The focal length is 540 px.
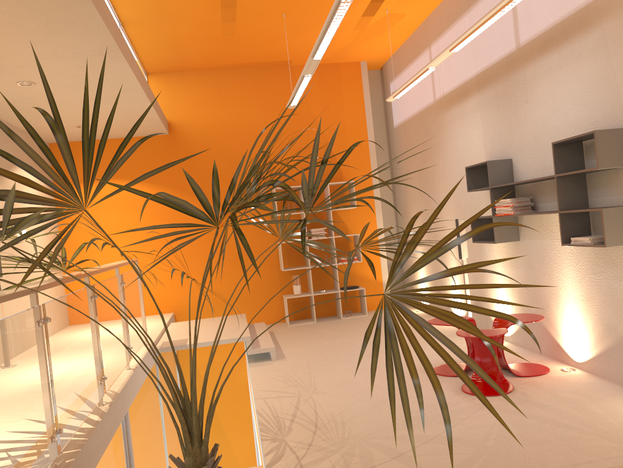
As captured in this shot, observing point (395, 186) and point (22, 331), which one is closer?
point (22, 331)

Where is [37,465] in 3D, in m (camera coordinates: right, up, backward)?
(-1.19, -1.01, -2.35)

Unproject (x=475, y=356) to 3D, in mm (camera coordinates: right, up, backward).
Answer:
(1352, -1006, -4450)

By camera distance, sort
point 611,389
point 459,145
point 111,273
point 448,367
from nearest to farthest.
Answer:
point 611,389, point 448,367, point 459,145, point 111,273

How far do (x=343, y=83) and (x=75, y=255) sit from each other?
6004mm

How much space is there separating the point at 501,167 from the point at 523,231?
65 cm

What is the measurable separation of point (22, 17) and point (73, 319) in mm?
2016

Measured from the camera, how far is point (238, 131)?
805cm

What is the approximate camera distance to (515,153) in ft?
16.7

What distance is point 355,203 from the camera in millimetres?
7918

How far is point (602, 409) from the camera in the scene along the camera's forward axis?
357 centimetres

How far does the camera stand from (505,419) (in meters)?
3.57

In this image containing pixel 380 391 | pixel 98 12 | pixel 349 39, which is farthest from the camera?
pixel 349 39

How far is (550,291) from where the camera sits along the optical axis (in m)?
4.76

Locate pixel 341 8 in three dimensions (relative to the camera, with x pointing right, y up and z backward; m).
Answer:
(0.19, 1.48, -3.55)

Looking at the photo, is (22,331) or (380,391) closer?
(22,331)

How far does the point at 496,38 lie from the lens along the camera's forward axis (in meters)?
5.20

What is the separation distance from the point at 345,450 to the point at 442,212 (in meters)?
4.19

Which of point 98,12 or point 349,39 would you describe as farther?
point 349,39

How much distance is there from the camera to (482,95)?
220 inches

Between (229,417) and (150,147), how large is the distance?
4140 millimetres

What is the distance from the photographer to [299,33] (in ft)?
22.5

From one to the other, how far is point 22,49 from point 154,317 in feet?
14.3
